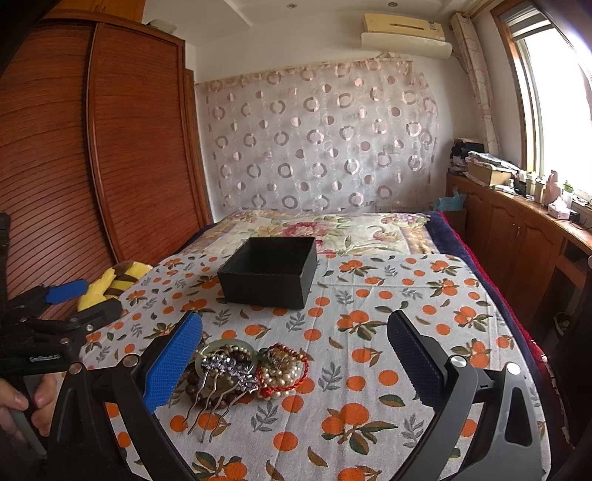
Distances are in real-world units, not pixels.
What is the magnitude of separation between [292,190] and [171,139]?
132.5 cm

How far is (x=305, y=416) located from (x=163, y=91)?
150.9 centimetres

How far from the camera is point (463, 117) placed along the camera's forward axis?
1483 millimetres

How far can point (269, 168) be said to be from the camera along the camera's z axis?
7.041ft

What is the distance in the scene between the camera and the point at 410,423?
141 mm

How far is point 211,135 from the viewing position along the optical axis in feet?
6.812

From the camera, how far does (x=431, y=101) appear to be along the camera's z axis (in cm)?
151.5

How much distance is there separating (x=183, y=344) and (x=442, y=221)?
144.3cm

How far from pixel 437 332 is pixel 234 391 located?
0.803 feet

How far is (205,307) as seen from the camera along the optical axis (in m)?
0.334

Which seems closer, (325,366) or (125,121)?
(325,366)

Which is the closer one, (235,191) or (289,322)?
(289,322)

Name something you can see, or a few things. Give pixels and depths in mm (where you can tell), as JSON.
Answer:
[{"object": "jade bangle", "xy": [225, 353]}, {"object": "floral bedspread", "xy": [322, 229], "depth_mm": 1275}, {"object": "open black box", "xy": [270, 272]}, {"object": "metal hair comb", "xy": [222, 384], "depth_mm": 191}, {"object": "wooden cabinet", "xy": [521, 238]}, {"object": "yellow plush toy", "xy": [114, 281], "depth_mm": 543}]

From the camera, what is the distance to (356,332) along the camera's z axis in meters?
0.261

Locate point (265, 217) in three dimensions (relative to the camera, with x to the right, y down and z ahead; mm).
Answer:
(-199, -218, 1522)

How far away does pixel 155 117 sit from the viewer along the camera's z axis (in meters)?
0.914

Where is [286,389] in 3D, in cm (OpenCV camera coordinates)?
(-0.8, 13.3, 18.8)

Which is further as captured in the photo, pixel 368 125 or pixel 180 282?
pixel 368 125
